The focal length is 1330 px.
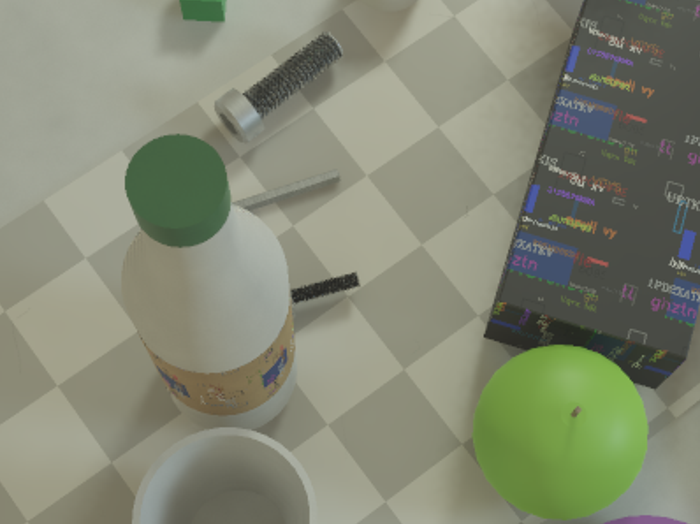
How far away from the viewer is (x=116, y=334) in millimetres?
621

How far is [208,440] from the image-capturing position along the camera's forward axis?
20.96 inches

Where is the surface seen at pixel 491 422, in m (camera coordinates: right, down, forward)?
(0.059, 0.067, 0.554)

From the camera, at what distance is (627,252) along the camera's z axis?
576mm

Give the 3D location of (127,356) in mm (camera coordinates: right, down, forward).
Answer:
(-102, 43, 618)

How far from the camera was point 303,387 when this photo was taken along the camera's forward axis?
2.015 ft

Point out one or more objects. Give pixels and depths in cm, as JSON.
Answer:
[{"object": "bolt", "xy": [275, 88], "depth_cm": 64.2}, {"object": "cup", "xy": [224, 519], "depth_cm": 59.0}]

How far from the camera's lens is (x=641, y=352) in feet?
1.875

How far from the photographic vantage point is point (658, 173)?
588 mm

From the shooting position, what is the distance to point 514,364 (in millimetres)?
565

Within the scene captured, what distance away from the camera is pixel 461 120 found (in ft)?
2.159
